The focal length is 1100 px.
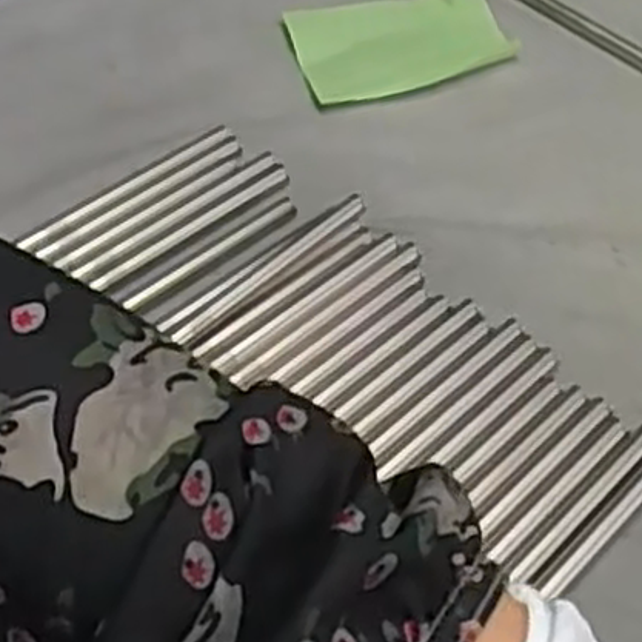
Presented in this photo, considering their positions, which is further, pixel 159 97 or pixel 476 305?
pixel 159 97

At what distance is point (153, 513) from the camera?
0.754ft

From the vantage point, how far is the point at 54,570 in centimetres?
23.2

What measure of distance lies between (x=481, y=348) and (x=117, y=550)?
16.7 centimetres

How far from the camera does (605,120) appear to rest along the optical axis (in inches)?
17.59

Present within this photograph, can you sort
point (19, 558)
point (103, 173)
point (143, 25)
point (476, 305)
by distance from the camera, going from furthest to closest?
point (143, 25) > point (103, 173) > point (476, 305) > point (19, 558)

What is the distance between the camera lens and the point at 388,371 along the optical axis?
1.165ft

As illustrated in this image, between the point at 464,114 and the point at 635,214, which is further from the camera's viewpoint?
the point at 464,114

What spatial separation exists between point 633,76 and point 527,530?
236 millimetres

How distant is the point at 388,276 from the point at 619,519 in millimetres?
113

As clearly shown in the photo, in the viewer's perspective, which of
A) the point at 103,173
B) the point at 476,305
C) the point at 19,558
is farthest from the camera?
the point at 103,173

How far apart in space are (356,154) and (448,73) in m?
0.061

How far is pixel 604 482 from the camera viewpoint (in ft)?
1.082

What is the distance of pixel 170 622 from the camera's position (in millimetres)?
228

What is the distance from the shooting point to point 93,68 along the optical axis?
0.469 meters

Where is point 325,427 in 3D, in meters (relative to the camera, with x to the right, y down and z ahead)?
(0.001, 0.023, 0.252)

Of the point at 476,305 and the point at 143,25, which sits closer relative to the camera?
the point at 476,305

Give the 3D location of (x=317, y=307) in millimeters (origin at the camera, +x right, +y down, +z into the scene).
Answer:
(-1, -5, 370)

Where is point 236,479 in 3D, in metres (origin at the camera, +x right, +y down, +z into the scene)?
(-0.017, 0.032, 0.232)

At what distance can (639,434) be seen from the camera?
341mm

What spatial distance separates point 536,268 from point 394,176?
0.073 m

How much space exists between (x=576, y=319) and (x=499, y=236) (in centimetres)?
4.7

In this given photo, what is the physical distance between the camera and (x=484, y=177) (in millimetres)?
422
